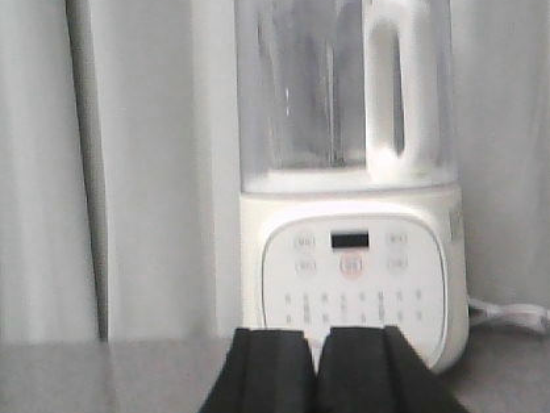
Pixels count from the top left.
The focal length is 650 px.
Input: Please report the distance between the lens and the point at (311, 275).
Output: Approximately 51.9 centimetres.
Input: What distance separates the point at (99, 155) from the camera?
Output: Approximately 74.3 centimetres.
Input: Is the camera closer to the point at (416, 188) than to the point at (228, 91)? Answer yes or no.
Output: Yes.
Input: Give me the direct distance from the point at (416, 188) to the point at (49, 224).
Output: Approximately 42.7 centimetres.
